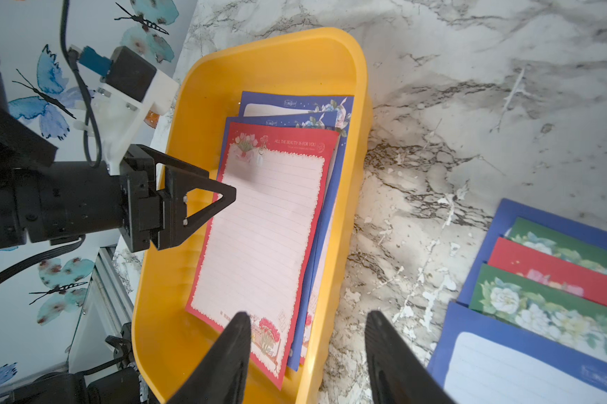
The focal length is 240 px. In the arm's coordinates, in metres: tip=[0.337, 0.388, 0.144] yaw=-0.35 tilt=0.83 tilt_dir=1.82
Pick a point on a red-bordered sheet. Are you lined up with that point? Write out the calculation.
Red-bordered sheet: pixel (275, 163)
Going straight down, the gripper lands at: (383, 281)
Offset right in the picture ≈ -0.114 m
Offset up in the picture ≈ 0.116 m
Picture right, in the arm's axes = (cos(yaw), sin(yaw)) = (cos(-0.35), sin(-0.35)) = (0.939, -0.343)
Picture up, in the arm's axes = (-sin(yaw), cos(yaw)) = (0.343, 0.939)
Move = offset right × picture right + offset up × picture up = -0.114 × (0.939, -0.343) + 0.116 × (0.343, 0.939) = (-0.067, 0.148) m
Goal = tip + move = (0.337, 0.388) + (-0.067, 0.148) = (0.270, 0.536) m
Length of the move = √((-0.067)² + 0.148²) = 0.162 m
Lined up (within 0.02 m)? 0.162 ≥ 0.02, so no
